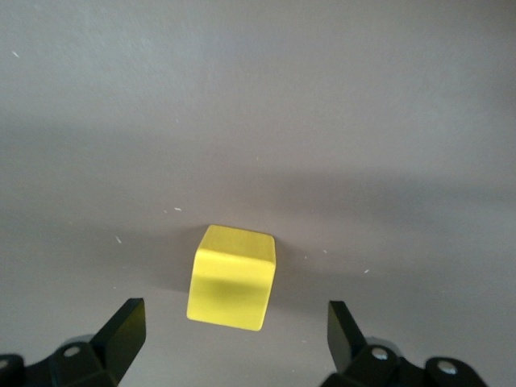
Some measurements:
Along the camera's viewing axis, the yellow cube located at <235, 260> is 18.9 centimetres out.
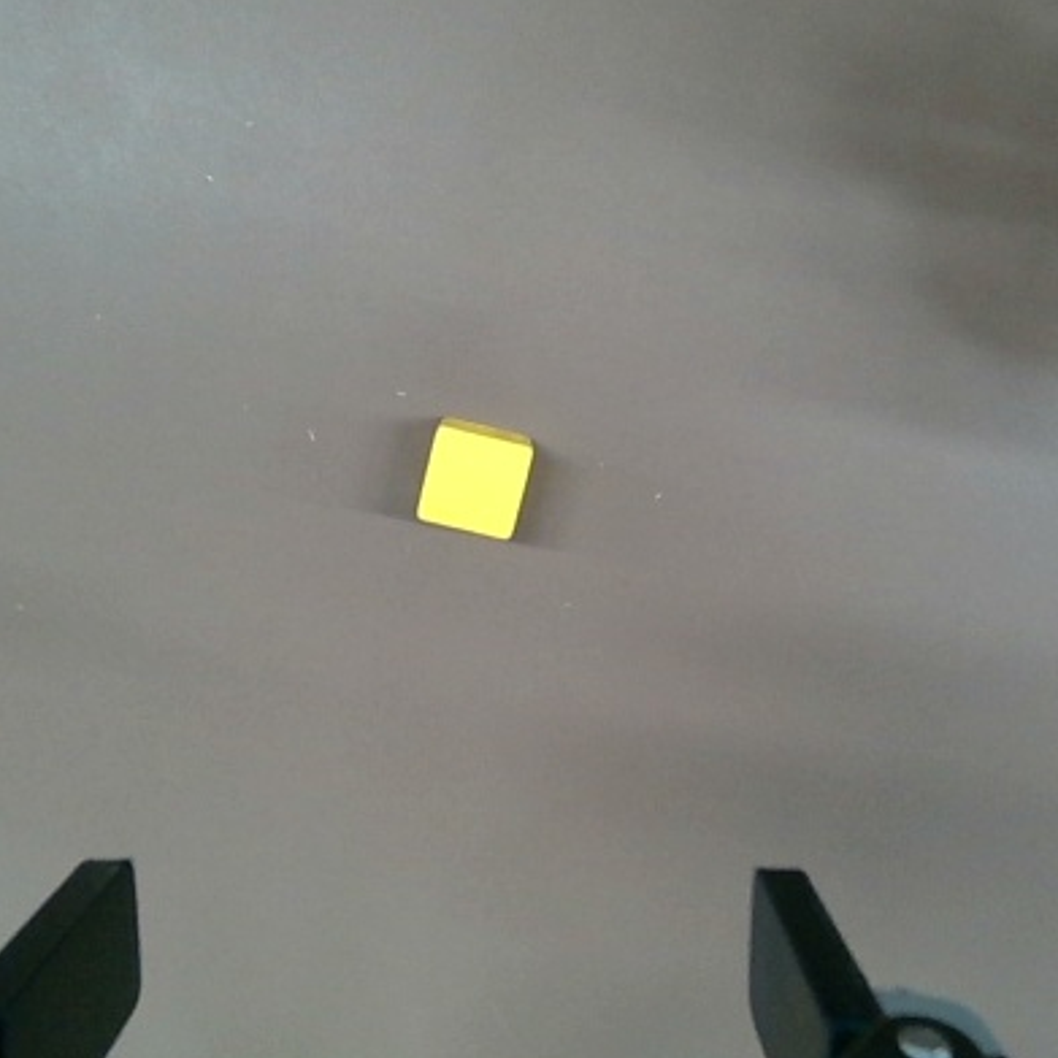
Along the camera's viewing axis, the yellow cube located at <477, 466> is 53.0 centimetres out.
